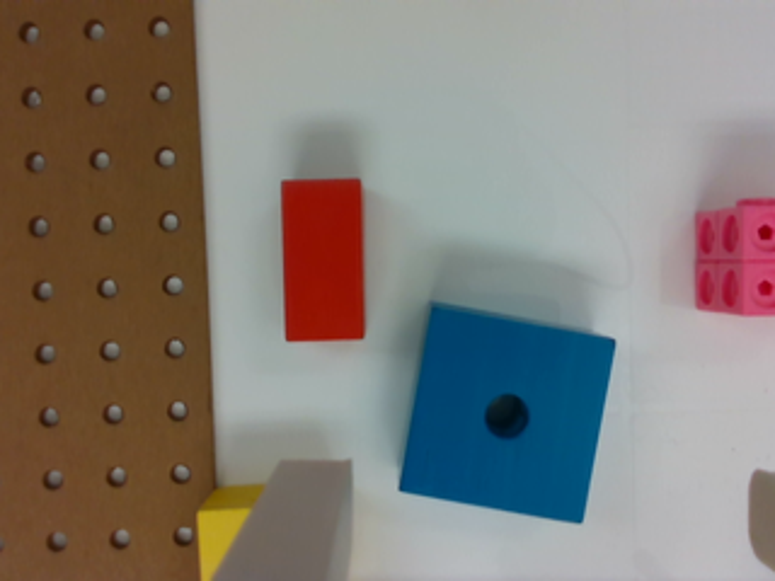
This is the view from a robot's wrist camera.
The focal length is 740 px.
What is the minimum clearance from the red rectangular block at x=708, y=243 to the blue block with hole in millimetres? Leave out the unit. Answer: 51
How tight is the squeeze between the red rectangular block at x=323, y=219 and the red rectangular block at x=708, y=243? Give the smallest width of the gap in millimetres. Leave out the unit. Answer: 130
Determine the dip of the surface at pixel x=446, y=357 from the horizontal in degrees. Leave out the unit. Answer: 1
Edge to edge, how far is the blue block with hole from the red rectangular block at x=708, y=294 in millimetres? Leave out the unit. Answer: 42
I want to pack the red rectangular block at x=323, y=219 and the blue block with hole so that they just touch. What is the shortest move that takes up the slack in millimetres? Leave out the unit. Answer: 22
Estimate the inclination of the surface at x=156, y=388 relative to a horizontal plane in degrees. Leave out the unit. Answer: 1
